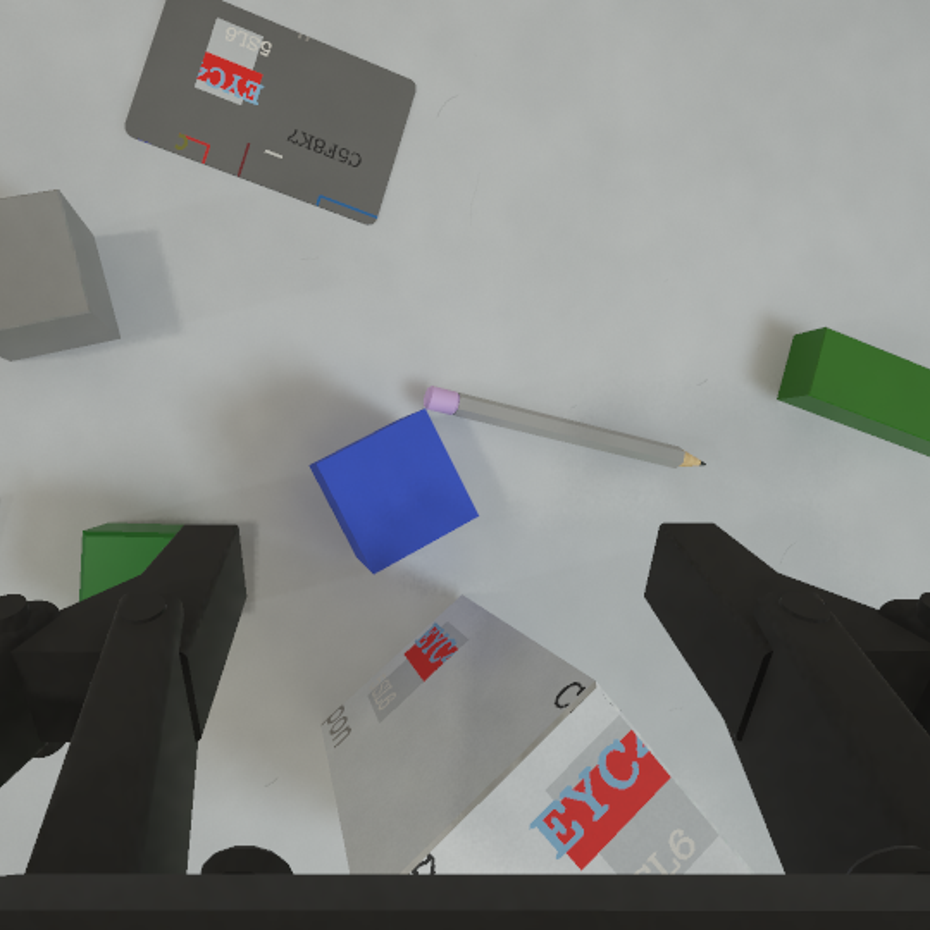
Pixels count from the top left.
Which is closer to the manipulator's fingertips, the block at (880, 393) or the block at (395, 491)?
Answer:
The block at (395, 491).
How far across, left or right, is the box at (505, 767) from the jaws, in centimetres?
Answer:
1.6 centimeters to the right.
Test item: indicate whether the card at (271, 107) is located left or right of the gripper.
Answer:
Left.
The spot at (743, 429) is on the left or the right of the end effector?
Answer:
Right.
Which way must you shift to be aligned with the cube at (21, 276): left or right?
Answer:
Left.
